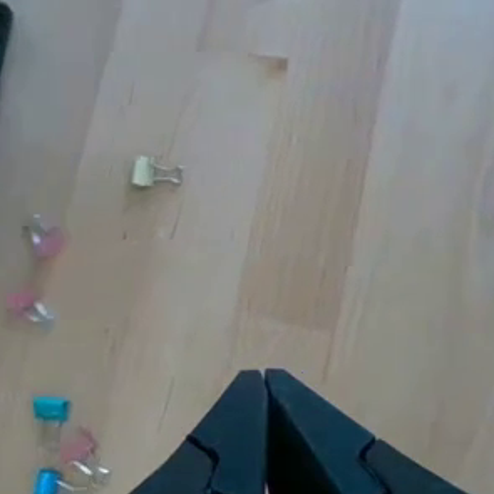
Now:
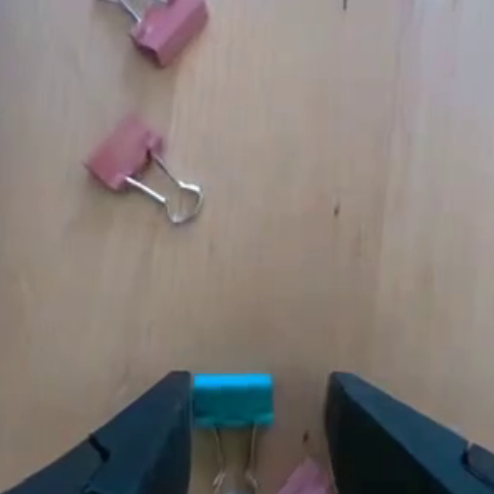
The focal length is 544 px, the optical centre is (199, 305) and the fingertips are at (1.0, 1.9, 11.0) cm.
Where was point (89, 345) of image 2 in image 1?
[0, 378]
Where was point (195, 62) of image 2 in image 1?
[59, 260]
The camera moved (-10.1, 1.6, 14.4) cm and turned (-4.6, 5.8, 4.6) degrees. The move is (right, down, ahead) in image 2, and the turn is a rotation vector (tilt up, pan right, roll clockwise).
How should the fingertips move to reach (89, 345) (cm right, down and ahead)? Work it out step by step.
Same point in image 1: (0, 378)
Lens distortion: small
Without the rotation = (0, 378) rotated by (4.6, -5.8, -4.6) degrees = (-58, 355)
Disparity in x = -58 - 89 = -147 px
Pixels from centre = -58 - 199 = -257 px
Depth = (focal length * move right - pixels from centre * move ahead) / disparity = (544 * (-10.1) - (-257) * 14.4) / (-147) = (-5494.4 - (-3700.8)) / (-147) = -1793.6 / (-147) = 12.2 cm
Right of the camera = (x - centre x) * depth / focal length = (89 - 199) * 12.2 / 544 = -2.5 cm
Down from the camera = (y - centre y) * depth / focal length = (345 - 305) * 12.2 / 544 = 0.9 cm
Offset = (right, down, depth) - fingertips = (-2.5, 0.9, 12.2) - (1.0, 1.9, 11.0) = (-3.5, -1.0, 1.2) cm
Is that point where the fingertips would close? maybe
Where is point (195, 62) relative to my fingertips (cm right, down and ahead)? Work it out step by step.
Same point in image 1: (59, 260)
Lens distortion: small
Without the rotation = (59, 260) rotated by (4.6, -5.8, -4.6) degrees = (-8, 228)
Disparity in x = -8 - 195 = -203 px
Pixels from centre = -8 - 199 = -207 px
Depth = (focal length * move right - pixels from centre * move ahead) / disparity = (544 * (-10.1) - (-207) * 14.4) / (-203) = (-5494.4 - (-2980.8)) / (-203) = -2513.6 / (-203) = 12.4 cm
Right of the camera = (x - centre x) * depth / focal length = (195 - 199) * 12.4 / 544 = -0.1 cm
Down from the camera = (y - centre y) * depth / focal length = (62 - 305) * 12.4 / 544 = -5.5 cm
Offset = (right, down, depth) - fingertips = (-0.1, -5.5, 12.4) - (1.0, 1.9, 11.0) = (-1.1, -7.4, 1.4) cm
Is that point where the fingertips would close? no
